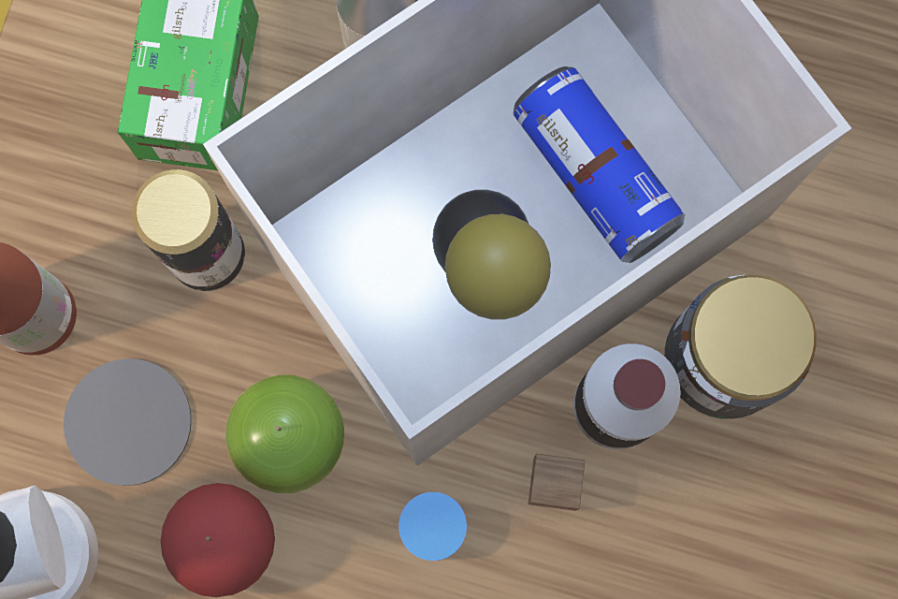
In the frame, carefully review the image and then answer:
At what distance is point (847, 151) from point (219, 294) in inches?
17.77

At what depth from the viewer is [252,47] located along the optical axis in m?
1.079

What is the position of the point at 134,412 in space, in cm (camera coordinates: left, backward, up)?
(21.4, -103.8, -7.7)

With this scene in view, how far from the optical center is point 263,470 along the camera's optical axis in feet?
3.193

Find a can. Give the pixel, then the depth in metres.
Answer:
(188, 229), 0.927 metres

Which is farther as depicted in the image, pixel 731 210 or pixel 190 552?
pixel 190 552

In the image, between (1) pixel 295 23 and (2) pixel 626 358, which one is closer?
(2) pixel 626 358

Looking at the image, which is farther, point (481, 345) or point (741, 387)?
point (481, 345)

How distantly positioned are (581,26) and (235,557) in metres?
0.442

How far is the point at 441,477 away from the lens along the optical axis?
3.394ft

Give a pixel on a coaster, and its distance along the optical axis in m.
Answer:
[127,422], 1.036 m

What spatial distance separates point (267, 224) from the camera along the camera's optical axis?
0.839 metres

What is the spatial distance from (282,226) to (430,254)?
105 mm

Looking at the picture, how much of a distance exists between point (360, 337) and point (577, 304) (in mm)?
151

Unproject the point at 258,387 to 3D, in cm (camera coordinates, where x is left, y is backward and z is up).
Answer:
(12.3, -98.9, -5.7)

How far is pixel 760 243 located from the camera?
1.063 m

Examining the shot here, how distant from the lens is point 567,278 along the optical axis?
105.5cm

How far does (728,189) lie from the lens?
106.6cm

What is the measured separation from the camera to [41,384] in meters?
1.045
